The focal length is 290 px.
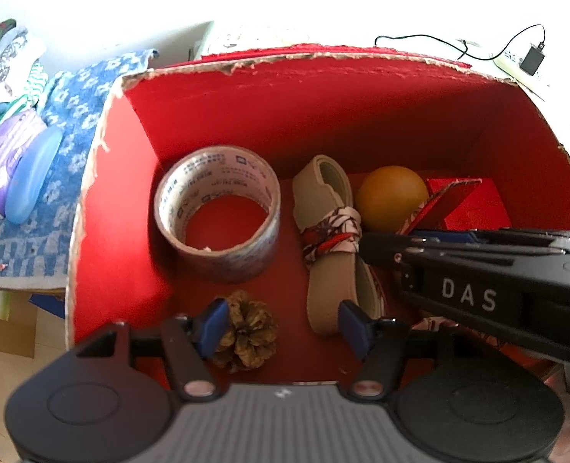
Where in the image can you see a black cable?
(464, 52)

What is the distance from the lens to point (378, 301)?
17.2cm

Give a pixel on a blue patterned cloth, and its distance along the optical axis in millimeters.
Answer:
[67,132], 305 millimeters

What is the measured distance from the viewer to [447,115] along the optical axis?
0.630 ft

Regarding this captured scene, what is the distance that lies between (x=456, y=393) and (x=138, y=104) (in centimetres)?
19.8

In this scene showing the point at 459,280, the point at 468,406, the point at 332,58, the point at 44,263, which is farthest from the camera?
the point at 44,263

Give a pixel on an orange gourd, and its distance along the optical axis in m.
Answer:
(390, 197), 0.189 m

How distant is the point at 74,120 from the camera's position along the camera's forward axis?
31.5cm

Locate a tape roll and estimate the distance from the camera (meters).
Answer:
[217,214], 0.236 meters

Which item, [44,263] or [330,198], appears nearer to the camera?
[330,198]

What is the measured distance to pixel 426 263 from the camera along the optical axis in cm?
8.5

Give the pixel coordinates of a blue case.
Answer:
[32, 179]

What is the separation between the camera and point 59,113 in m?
0.329

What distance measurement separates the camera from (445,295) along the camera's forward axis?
0.251ft

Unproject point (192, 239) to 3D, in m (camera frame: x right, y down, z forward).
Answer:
(-0.076, 0.007, 0.225)

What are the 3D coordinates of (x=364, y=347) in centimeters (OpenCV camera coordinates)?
(2.8, 4.1, 9.2)

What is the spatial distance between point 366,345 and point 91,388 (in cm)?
8.6

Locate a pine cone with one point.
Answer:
(248, 330)

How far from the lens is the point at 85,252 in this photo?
9.1 cm

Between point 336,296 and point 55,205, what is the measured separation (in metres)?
0.320

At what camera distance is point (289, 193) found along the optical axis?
238mm

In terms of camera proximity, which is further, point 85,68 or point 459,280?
point 85,68

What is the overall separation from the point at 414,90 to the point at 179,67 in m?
0.153
